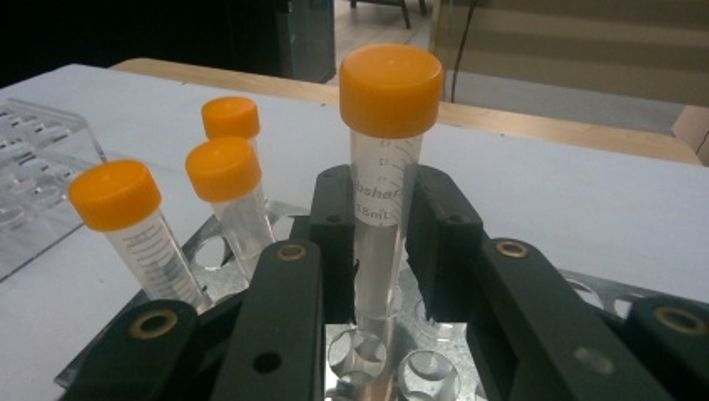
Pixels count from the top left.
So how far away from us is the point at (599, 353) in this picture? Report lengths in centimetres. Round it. 5 cm
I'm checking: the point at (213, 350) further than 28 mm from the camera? Yes
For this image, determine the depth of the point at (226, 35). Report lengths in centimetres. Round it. 131 cm
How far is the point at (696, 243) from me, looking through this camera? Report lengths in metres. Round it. 0.26 m
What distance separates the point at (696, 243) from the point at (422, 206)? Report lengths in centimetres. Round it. 29 cm
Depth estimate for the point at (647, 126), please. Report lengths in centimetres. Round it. 180 cm
